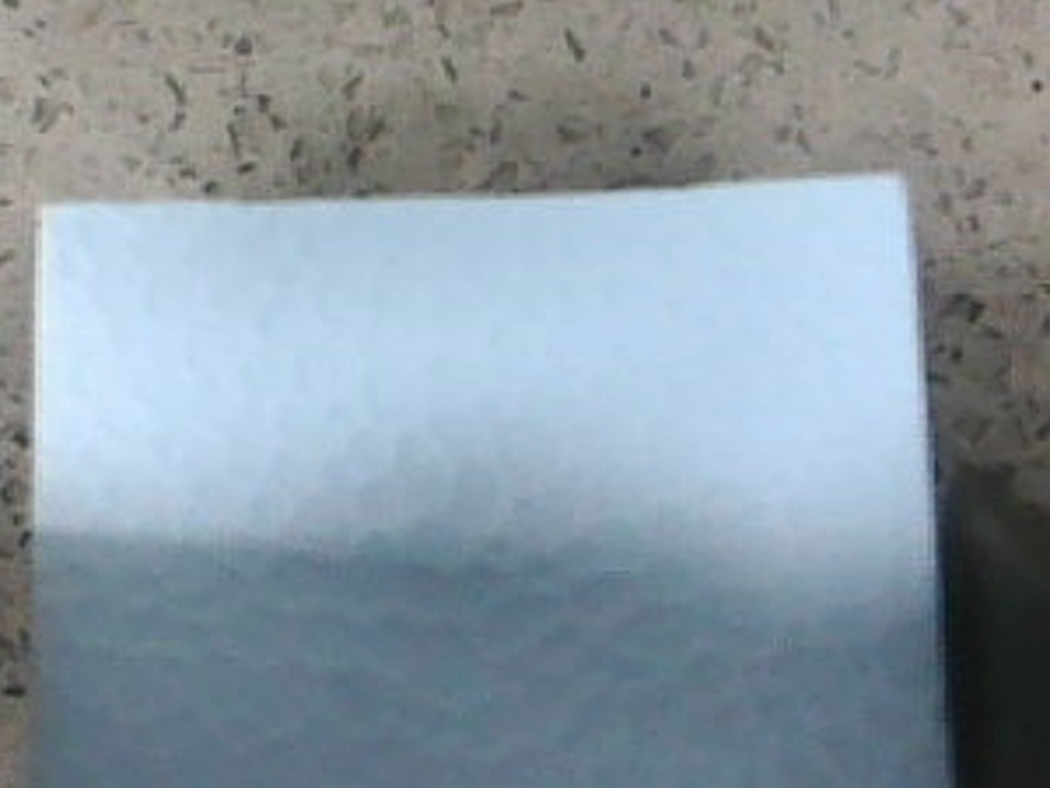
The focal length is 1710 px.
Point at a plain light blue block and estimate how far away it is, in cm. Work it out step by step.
Pixel: (491, 737)
Endpoints: (39, 659), (934, 633)
Size in pixels = √((934 − 39)² + (659 − 633)²) = 895 px
Physical size ≈ 5.8 cm
Depth = focal length × physical size / size in pixels = 1710 × 5.8 / 895 = 11.1 cm
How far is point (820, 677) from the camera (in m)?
0.110
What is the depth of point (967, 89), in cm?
17.8
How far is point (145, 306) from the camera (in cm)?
11.5
